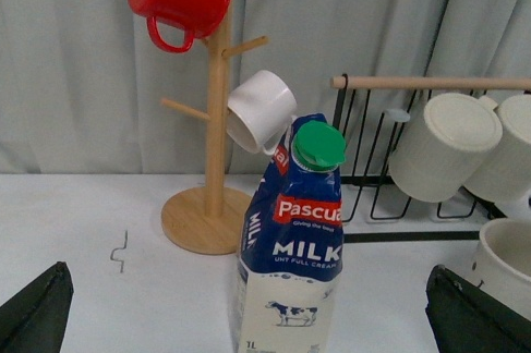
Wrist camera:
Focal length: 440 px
Would a student be correct in claiming the camera is closer to the wooden mug tree than to the green cap located at (318, 143)?
Answer:
No
An arrow in the image starts at the wooden mug tree and ends at the green cap located at (318, 143). Ignoring vertical movement, which way does it point, right or left?
Answer:
Right
Turned a quarter turn counterclockwise, would the green cap located at (318, 143) sit above the wooden mug tree in the picture?
Answer:
Yes
If an editor dragged the two together until they overlapped, respecting occlusion by depth, which of the wooden mug tree or the green cap located at (318, 143) would get covered?
Answer:
The wooden mug tree
